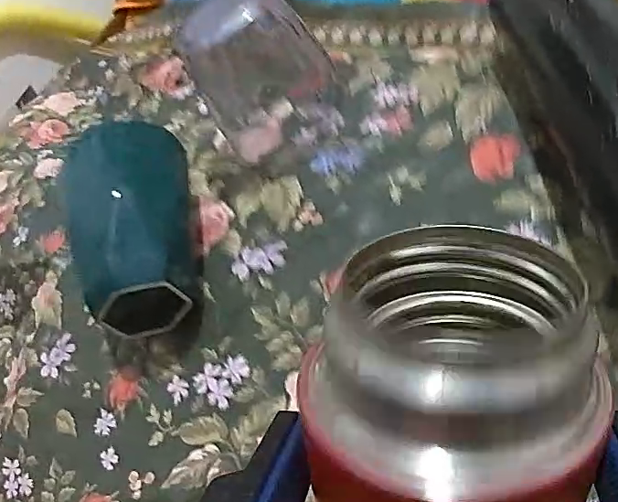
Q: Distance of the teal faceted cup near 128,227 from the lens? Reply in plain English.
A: The distance between the lens and the teal faceted cup near 128,227 is 24.3 centimetres.
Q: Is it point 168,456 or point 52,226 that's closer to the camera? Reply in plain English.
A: Between point 168,456 and point 52,226, the one closer to the camera is point 168,456.
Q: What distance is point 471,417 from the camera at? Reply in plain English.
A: The depth at point 471,417 is 8.2 centimetres.
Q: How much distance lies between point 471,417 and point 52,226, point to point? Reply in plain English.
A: Point 52,226 lies at a distance from point 471,417 of about 39.2 centimetres.
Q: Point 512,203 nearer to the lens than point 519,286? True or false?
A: False
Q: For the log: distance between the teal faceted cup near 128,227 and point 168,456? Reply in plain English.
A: Between the teal faceted cup near 128,227 and point 168,456, the distance is 10.0 centimetres.
